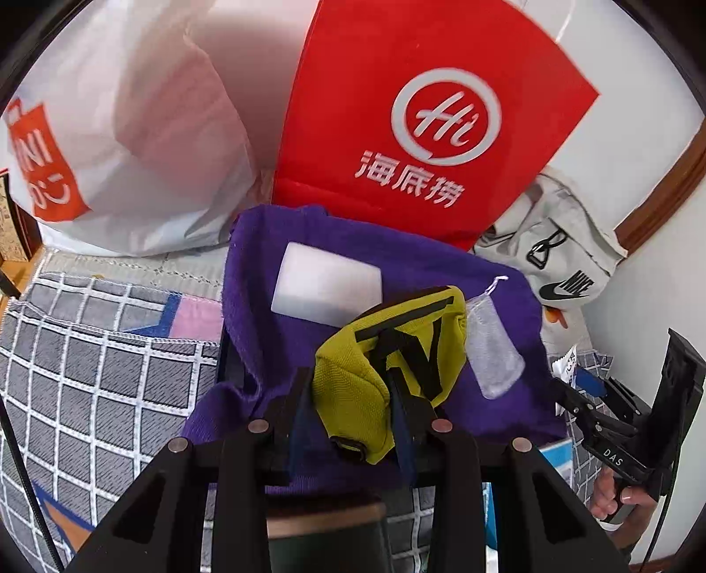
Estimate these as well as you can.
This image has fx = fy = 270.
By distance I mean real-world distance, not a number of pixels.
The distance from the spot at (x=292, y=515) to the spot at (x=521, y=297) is 332 millimetres.
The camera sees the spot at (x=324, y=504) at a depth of 112 millimetres.
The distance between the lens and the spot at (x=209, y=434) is 122 millimetres.
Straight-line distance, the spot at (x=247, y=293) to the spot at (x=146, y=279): 102 millimetres.
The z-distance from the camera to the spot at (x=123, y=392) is 138 millimetres.
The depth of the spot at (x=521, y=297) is 293 millimetres.
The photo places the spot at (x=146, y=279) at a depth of 180 millimetres.
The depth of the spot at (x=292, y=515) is 102 millimetres.
